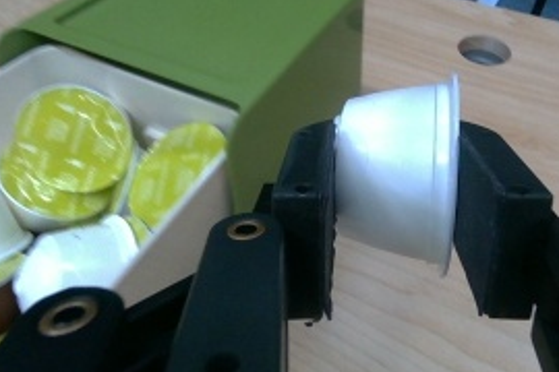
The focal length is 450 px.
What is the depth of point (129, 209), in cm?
20.3
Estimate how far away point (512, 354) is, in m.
0.24
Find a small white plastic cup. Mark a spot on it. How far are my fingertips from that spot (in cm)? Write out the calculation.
Where the fingertips would meet: at (382, 166), depth ≈ 11.2 cm
Small white plastic cup: at (398, 125), depth ≈ 9.6 cm
Forward = object depth - fingertip depth = 9.6 - 11.2 = -1.6 cm
Right of the fingertips ≈ 0.2 cm
Down from the fingertips ≈ -1.0 cm
Straight-line distance = sqrt(forward^2 + right^2 + down^2) = sqrt((-1.6)^2 + 0.2^2 + (-1.0)^2) = 1.9 cm
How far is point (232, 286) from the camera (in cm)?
5.8
